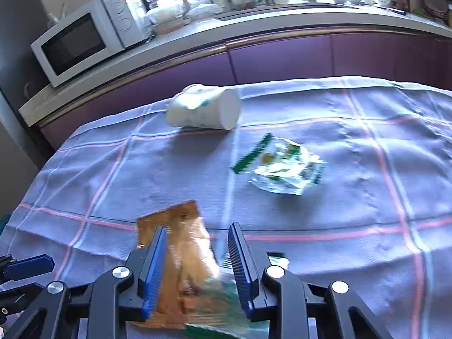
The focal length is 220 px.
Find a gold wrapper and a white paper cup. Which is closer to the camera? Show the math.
Gold wrapper: pixel (180, 252), depth ~ 16.2 cm
White paper cup: pixel (206, 108), depth ~ 25.7 cm
Comparison: 16.2 < 25.7
Answer: gold wrapper
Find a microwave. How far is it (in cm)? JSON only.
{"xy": [76, 40], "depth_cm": 64.4}
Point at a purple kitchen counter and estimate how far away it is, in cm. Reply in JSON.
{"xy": [303, 50], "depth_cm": 53.4}
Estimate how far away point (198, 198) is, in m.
0.219
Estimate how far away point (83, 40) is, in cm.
64.8
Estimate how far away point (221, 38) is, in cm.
52.4
